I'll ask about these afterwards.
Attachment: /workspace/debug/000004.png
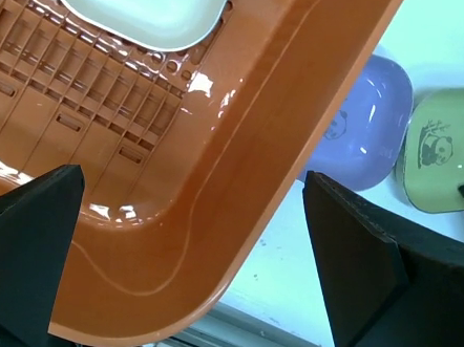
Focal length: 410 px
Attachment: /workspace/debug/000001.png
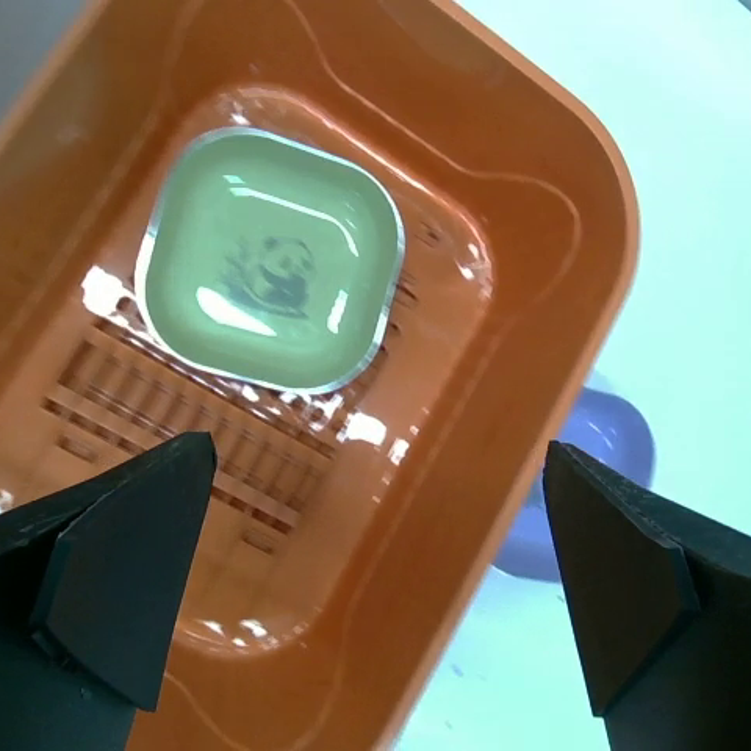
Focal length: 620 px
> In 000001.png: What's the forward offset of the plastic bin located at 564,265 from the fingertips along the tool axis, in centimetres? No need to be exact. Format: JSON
{"answer_cm": 20}
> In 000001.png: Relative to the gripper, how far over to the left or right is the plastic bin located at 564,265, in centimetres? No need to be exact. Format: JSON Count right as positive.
{"right_cm": 10}
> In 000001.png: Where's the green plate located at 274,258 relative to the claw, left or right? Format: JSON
{"answer": "left"}
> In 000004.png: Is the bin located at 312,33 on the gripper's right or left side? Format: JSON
{"answer": "right"}
